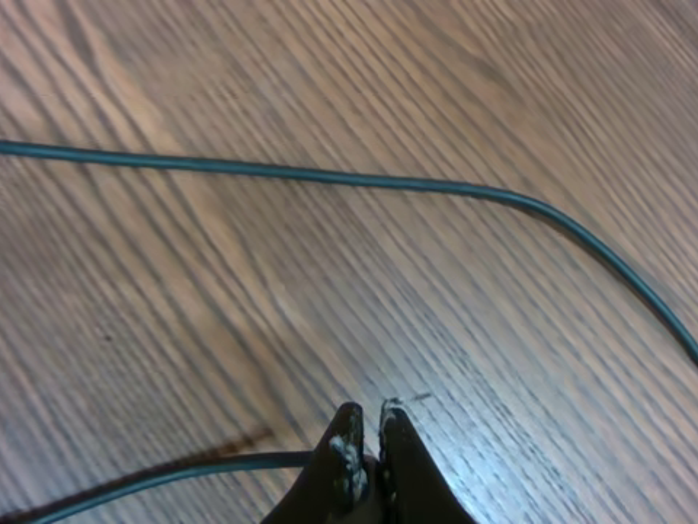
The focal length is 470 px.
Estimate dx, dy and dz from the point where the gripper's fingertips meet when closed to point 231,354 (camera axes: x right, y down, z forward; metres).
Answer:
(-0.042, -0.005, 0.055)

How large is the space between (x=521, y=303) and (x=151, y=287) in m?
0.125

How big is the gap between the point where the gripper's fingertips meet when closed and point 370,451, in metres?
0.060

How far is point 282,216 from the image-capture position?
0.162 meters

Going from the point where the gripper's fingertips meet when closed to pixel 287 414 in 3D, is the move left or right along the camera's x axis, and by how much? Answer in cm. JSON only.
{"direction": "left", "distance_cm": 2.4}

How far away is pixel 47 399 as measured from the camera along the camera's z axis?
0.141 m

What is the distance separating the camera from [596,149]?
0.608 ft

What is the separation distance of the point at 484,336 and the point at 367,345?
1.65 inches

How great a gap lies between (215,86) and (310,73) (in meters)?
0.034

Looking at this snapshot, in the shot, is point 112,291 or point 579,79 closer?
point 112,291

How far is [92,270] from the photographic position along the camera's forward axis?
151mm

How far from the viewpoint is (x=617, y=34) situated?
20.0 cm

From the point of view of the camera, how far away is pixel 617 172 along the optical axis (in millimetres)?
184

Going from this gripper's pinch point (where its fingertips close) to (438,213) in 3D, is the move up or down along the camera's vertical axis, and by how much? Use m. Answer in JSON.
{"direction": "up", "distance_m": 0.052}

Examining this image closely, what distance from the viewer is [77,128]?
159 mm

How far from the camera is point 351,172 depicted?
0.553 ft

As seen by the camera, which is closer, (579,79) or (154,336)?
(154,336)

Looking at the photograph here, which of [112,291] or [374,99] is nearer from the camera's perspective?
[112,291]

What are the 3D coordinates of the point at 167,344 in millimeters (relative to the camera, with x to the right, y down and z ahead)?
(-55, 25, 149)

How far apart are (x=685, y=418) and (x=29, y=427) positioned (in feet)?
0.713

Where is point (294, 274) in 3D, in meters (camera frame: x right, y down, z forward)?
(-0.018, 0.004, 0.158)

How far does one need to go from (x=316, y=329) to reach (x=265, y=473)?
0.151 feet

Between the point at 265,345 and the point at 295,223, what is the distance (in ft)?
0.137

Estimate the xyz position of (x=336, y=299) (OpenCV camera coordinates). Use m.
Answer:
(-0.004, 0.012, 0.158)

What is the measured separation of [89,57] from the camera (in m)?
0.165
